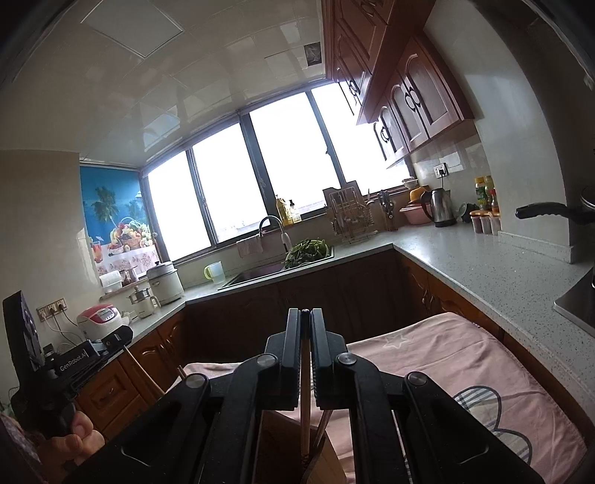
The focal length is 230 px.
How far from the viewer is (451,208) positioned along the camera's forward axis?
1123mm

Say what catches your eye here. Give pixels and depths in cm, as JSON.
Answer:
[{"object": "grey counter", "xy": [483, 268], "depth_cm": 51.2}]

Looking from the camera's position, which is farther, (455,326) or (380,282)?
(380,282)

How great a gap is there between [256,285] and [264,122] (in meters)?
1.55

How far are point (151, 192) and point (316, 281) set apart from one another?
2.18 meters

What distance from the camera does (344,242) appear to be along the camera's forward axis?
1.66 metres

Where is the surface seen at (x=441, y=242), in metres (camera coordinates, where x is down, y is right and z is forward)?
(-0.060, 0.626, 0.892)

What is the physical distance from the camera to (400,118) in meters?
1.04

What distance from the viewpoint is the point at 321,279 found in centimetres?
130.7

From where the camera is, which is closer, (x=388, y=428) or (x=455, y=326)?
(x=388, y=428)

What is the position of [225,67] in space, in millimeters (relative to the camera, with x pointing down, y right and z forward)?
(-1332, -544, 1144)

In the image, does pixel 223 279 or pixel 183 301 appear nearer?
pixel 183 301

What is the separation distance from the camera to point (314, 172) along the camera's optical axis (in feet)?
6.38

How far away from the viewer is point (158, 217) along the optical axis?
86.74 inches

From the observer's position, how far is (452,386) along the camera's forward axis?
0.27m

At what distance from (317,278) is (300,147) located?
1.27 meters

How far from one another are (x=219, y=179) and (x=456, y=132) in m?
2.00

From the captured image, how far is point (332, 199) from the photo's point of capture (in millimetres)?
1575
